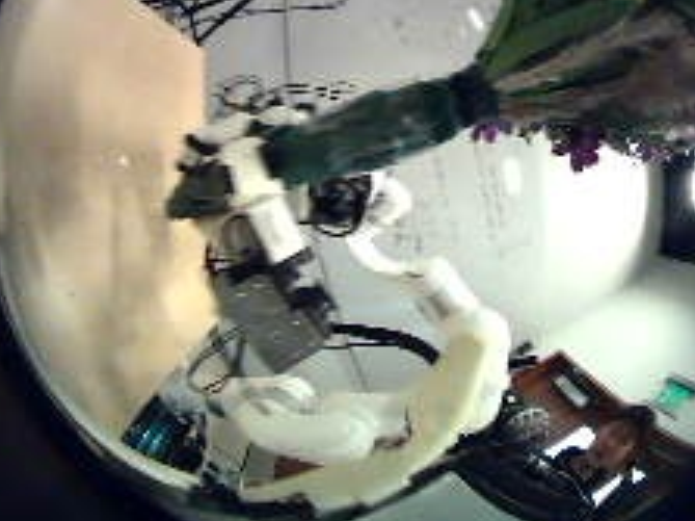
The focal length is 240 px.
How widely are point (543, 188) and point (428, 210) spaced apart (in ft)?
2.186

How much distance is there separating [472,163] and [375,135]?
1086mm

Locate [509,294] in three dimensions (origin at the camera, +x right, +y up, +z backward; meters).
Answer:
(0.873, -0.269, -1.204)

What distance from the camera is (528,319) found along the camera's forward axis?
1.269 metres

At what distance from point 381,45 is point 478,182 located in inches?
32.33

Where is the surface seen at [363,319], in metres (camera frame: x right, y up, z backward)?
(0.075, -0.321, -1.348)

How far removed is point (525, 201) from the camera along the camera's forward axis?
3.242 ft

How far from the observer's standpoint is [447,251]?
3.713 ft

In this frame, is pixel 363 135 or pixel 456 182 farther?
pixel 456 182

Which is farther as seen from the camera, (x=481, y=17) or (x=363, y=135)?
(x=481, y=17)

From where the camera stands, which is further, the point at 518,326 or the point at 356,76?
the point at 518,326

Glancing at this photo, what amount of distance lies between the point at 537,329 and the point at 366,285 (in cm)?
114.3

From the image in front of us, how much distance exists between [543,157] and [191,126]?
1526 millimetres

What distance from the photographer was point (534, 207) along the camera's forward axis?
39.21 inches

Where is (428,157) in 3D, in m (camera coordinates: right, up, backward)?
(0.363, 0.447, -0.955)

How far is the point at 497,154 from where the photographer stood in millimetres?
908

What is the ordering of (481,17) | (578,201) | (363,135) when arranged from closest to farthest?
(363,135), (481,17), (578,201)

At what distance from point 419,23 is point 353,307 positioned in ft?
4.880

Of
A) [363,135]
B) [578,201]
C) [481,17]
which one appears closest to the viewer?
[363,135]

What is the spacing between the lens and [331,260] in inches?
48.37

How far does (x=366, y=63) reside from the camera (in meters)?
0.791

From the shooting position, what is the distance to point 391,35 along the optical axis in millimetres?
718

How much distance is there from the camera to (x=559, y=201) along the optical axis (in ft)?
3.169
